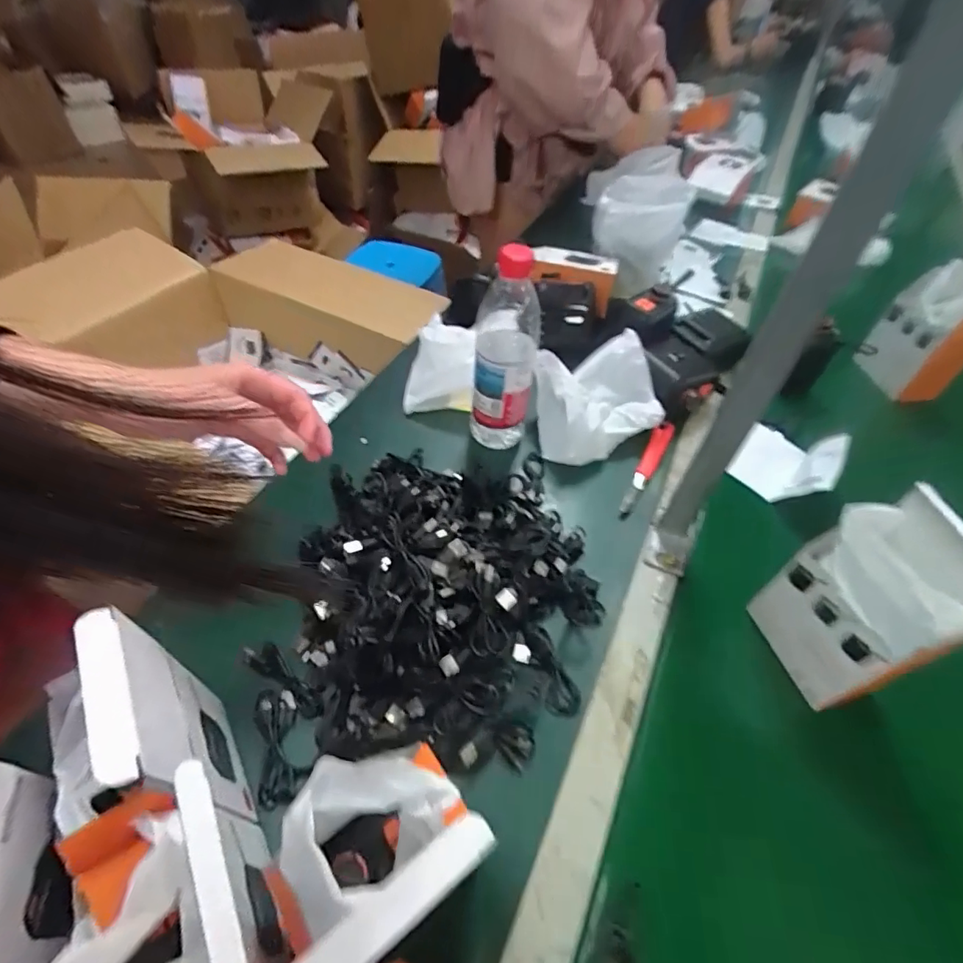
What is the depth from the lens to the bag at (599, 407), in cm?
60.7
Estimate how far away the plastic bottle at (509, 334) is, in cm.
55.0
